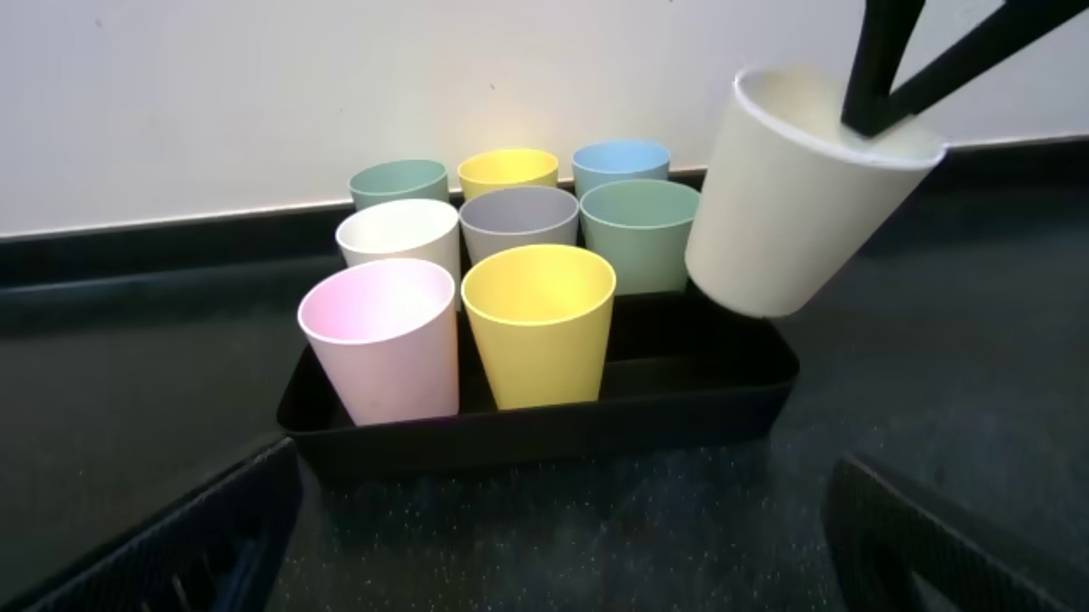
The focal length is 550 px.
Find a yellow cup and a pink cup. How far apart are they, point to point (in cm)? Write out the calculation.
Yellow cup: at (536, 323), depth ≈ 23.1 cm
Pink cup: at (383, 340), depth ≈ 23.4 cm
Gap in the image plane ≈ 6.5 cm
Depth gap = 23.4 - 23.1 = 0.3 cm
Straight-line distance = sqrt(gap in the image plane^2 + depth gap^2) = sqrt(6.5^2 + 0.3^2) = 6.5 cm
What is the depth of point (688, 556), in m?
0.237
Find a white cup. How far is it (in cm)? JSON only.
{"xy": [800, 187], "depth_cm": 19.3}
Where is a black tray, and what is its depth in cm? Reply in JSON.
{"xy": [545, 432], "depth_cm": 26.9}
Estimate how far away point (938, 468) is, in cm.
26.7
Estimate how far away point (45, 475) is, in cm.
30.2
